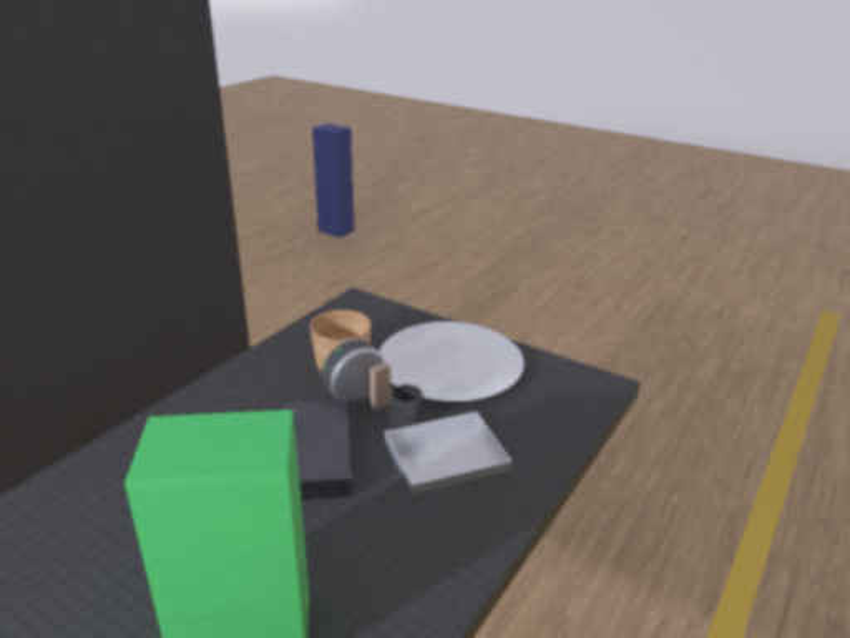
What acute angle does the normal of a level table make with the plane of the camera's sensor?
29 deg
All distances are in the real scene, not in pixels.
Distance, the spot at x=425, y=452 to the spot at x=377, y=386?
4.6 inches
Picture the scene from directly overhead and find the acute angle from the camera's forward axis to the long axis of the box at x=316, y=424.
8 deg
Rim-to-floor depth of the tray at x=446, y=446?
0.5 inches
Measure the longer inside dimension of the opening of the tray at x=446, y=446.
4.9 inches
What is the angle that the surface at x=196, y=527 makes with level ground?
90 deg
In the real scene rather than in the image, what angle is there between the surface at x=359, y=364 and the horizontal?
89 deg
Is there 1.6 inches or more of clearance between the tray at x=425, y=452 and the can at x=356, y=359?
yes
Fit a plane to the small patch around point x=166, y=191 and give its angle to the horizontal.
90 deg
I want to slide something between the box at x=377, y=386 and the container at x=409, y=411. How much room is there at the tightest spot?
0.9 inches
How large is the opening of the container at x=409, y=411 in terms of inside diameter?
1.5 inches
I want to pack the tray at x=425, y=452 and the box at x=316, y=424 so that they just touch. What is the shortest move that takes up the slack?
1.8 inches
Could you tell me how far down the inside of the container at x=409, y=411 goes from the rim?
1.7 inches
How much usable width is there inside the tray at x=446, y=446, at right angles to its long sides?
4.0 inches
